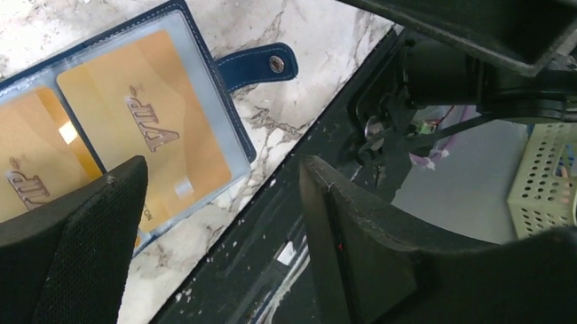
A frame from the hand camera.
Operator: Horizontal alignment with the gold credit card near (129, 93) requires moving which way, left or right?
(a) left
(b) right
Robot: (a) left
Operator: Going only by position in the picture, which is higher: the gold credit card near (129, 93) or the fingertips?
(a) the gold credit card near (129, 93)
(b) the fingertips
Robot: (a) the gold credit card near (129, 93)
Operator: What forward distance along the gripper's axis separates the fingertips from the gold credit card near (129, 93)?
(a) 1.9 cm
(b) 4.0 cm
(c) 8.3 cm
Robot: (b) 4.0 cm
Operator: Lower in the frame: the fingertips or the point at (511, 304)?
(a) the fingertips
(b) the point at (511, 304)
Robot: (b) the point at (511, 304)
